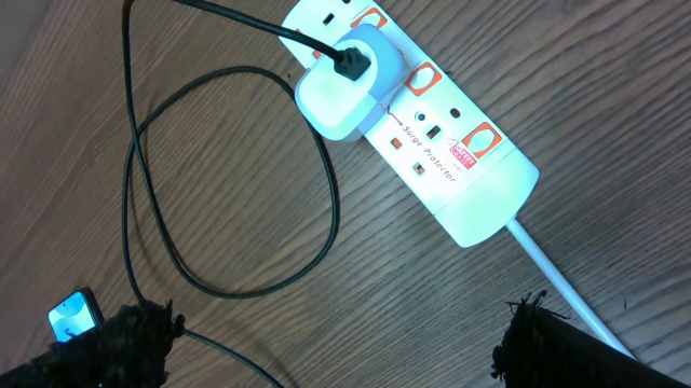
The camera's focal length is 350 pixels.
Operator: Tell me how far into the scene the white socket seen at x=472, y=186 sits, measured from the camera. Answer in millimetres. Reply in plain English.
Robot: The camera is 216 mm from the white socket seen at x=472, y=186.
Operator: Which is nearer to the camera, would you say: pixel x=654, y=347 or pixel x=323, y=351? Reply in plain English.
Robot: The closer one is pixel x=654, y=347.
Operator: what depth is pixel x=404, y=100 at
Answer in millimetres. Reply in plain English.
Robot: It's about 226 mm away.
